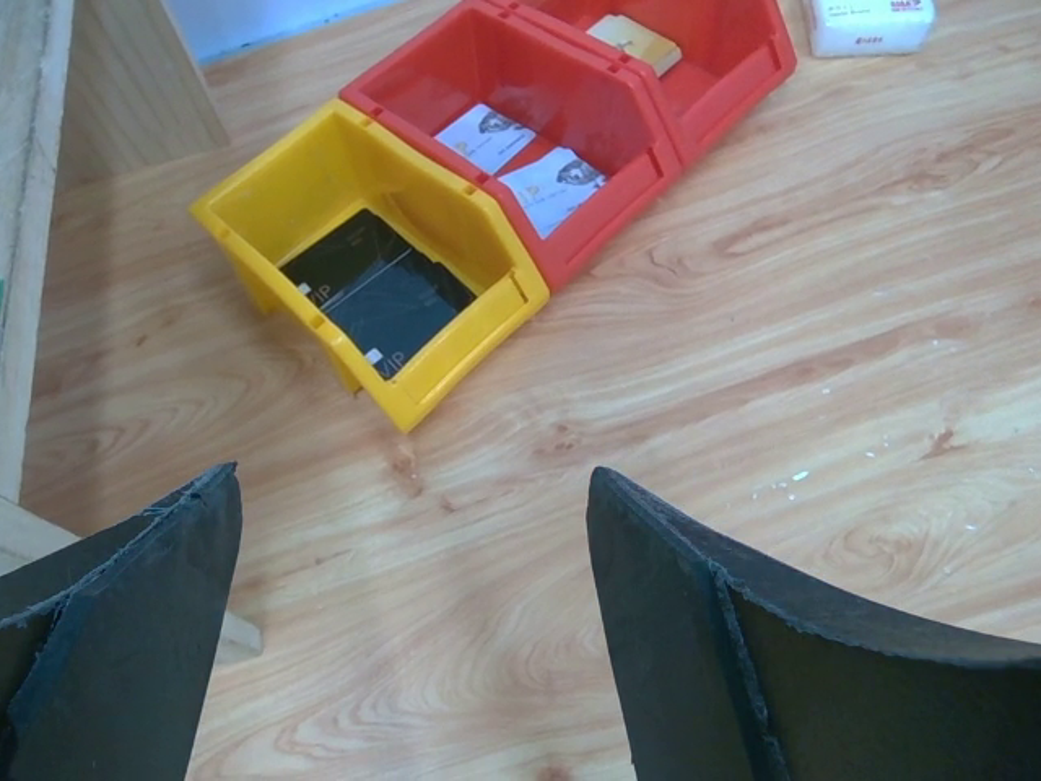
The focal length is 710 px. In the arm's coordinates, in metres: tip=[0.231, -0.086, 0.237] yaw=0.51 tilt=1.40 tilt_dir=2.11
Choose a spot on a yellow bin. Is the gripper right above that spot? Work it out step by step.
Yellow bin: at (342, 166)
Going straight down, the gripper lands at: (492, 656)
Error right in the picture ≈ -0.082 m
Error up in the picture ≈ 0.300 m
Picture right, in the arm's axes = (cos(yaw), sin(yaw)) = (cos(0.51), sin(0.51)) = (0.873, 0.488)
Picture up, in the arm's axes = (-sin(yaw), cos(yaw)) = (-0.488, 0.873)
Move = error right × picture right + error up × picture up = -0.082 × (0.873, 0.488) + 0.300 × (-0.488, 0.873) = (-0.218, 0.222) m
New position = tip + move = (0.231, -0.086) + (-0.218, 0.222) = (0.013, 0.136) m
Length of the move = √((-0.218)² + 0.222²) = 0.311 m
Lined up (within 0.02 m)? 0.311 ≥ 0.02, so no
